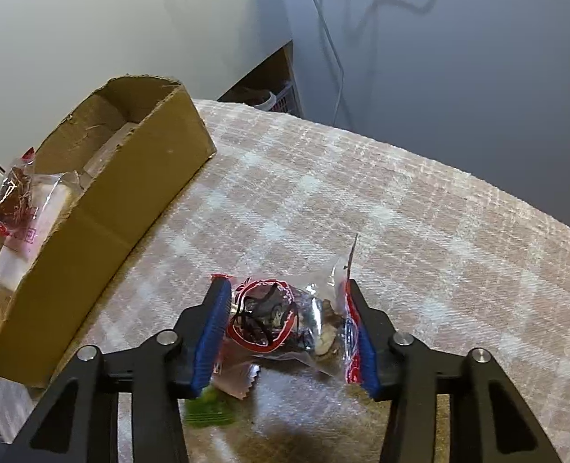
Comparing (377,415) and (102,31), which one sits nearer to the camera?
(377,415)

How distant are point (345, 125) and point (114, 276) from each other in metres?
0.696

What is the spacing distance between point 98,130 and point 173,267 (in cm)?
20.8

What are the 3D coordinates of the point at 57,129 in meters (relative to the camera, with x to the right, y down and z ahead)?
(-0.241, -0.103, 0.204)

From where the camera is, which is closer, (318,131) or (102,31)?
(318,131)

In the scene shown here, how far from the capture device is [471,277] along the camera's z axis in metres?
0.119

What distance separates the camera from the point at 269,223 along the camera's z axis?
0.532 ft

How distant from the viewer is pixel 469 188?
0.470 ft

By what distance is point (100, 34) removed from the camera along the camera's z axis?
0.242 metres

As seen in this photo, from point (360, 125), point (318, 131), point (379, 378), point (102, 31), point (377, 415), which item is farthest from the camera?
point (360, 125)

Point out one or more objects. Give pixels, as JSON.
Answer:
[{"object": "clear red-edged snack bag", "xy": [279, 317]}]

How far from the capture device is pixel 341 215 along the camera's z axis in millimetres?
155

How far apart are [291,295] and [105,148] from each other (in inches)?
10.26

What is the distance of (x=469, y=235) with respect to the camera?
130mm

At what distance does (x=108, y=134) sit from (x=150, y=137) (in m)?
0.167

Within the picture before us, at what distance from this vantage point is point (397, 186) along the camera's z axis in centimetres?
15.5

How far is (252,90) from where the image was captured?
2.115 ft

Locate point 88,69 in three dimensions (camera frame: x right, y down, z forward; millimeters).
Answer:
(-267, -215, 256)
